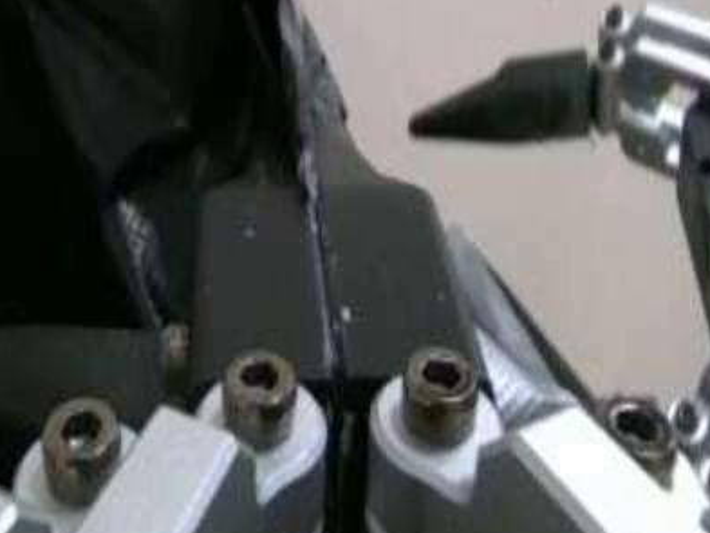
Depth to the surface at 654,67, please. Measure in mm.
280 mm
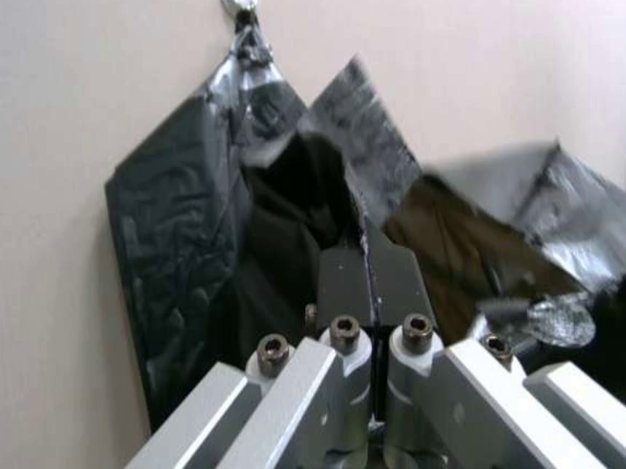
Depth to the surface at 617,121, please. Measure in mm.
1021 mm
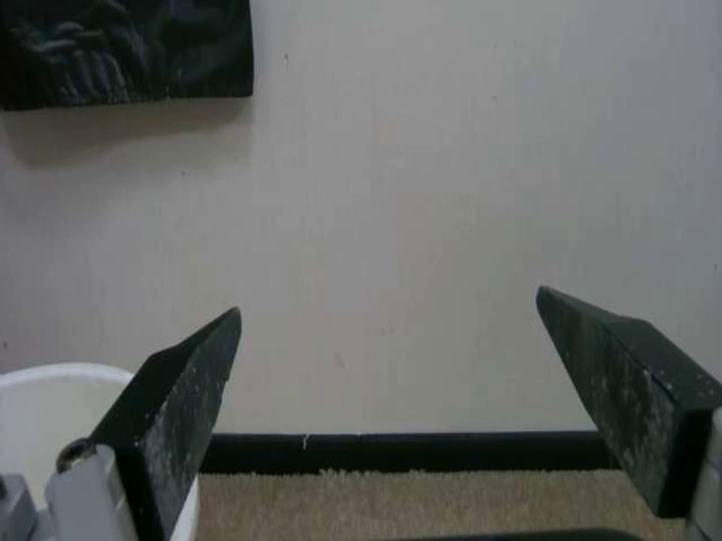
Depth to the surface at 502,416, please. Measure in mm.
624 mm
